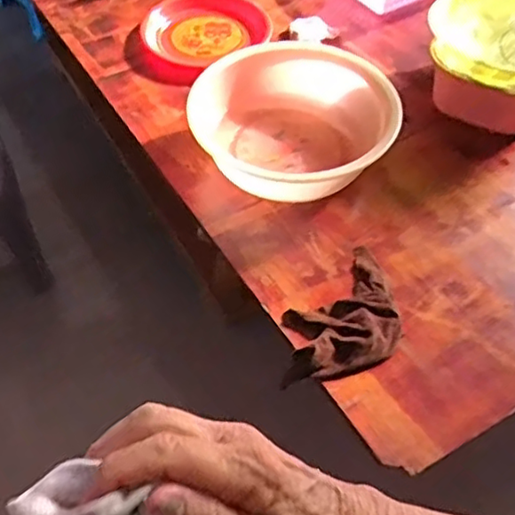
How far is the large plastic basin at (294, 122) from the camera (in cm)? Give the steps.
Opposite edges: (186, 119), (403, 119)
Actual size ~ 35.4 cm
Size in the image = 403 - 186 = 217 px
Focal length ~ 650 px
Distance from the camera = focal length * actual size / size in the image = 650 * 35.4 / 217 = 106.0 cm
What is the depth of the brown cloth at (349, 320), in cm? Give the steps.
Opposite edges: (355, 247), (355, 374)
Actual size ~ 17.6 cm
Size in the image = 374 - 247 = 127 px
Distance from the camera = focal length * actual size / size in the image = 650 * 17.6 / 127 = 90.1 cm
